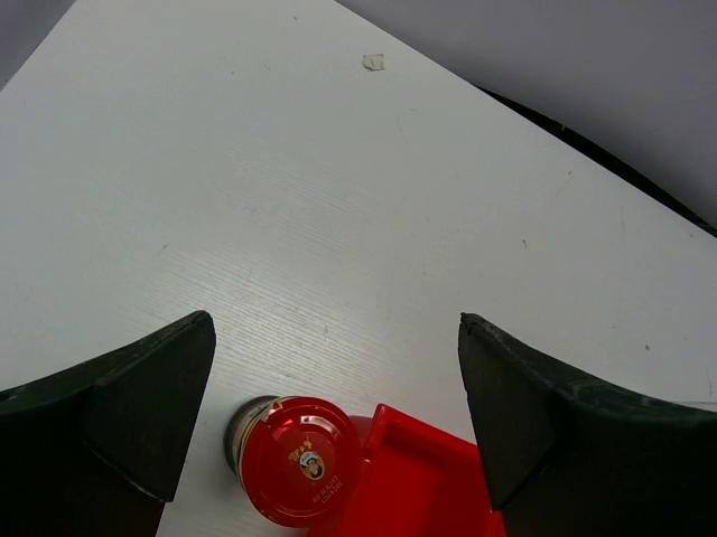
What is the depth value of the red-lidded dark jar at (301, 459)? 9.1 inches
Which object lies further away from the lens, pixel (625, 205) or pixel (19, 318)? pixel (625, 205)
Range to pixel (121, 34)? 15.7 inches
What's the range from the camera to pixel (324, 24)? 19.0 inches
